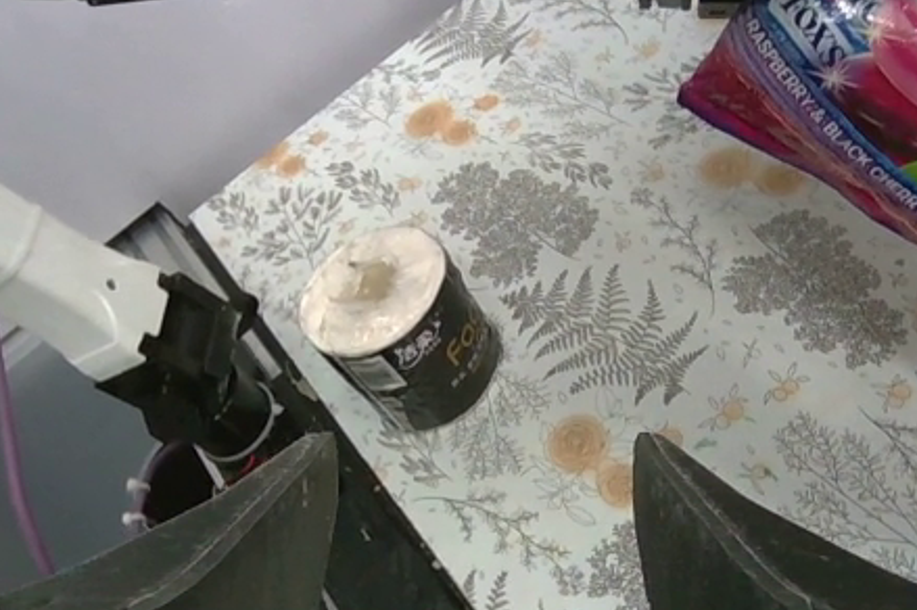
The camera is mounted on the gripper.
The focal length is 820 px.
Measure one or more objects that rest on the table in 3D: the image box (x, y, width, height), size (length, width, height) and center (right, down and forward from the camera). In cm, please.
1. black and white can: [299, 228, 202, 202], [9.5, 9.1, 10.7], [-3.1, 2.3, 54.7] cm

